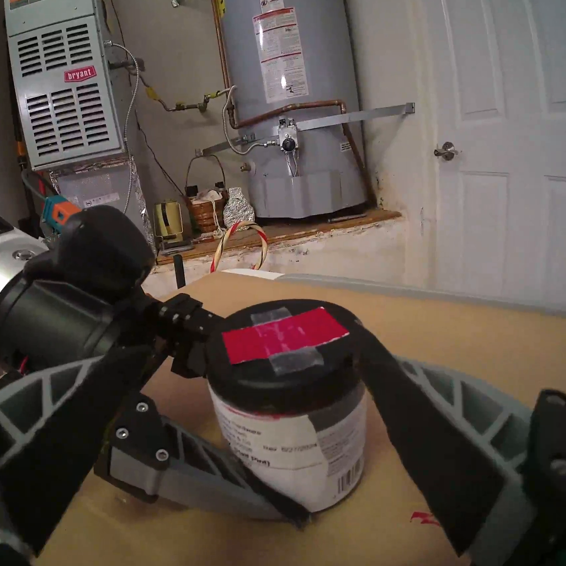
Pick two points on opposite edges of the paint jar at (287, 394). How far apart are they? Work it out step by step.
Physical size ≈ 9.4 cm
Edge pixels: (277, 301), (299, 502)
Apparent size = sqrt((299 - 277)^2 + (502 - 301)^2) = 202 px
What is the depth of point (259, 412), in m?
0.12
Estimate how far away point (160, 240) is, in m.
1.50
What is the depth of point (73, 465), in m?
0.07
